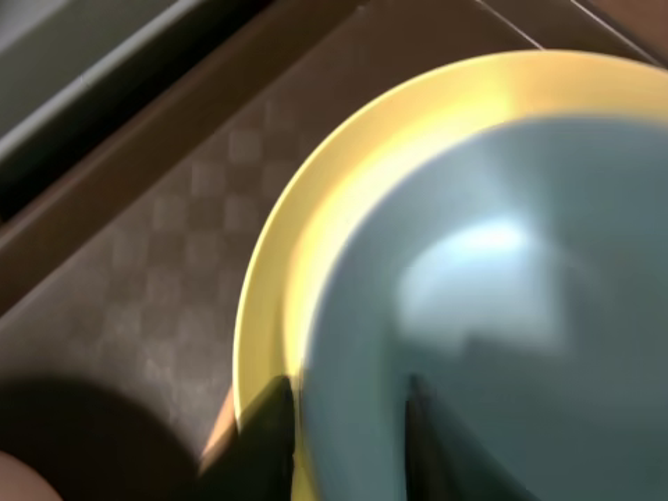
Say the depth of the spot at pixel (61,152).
Depth: 0.14 m.
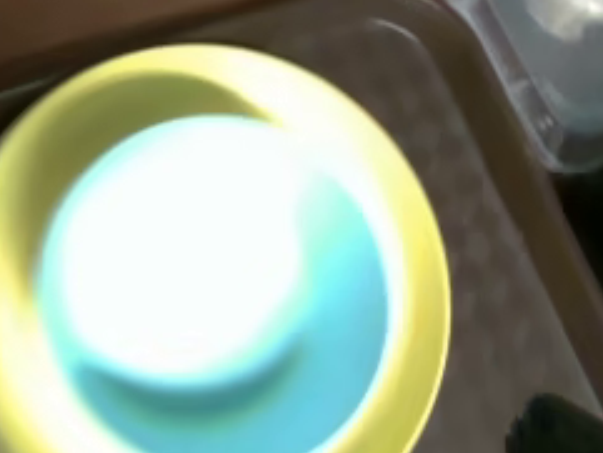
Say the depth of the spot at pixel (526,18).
Depth: 0.39 m.
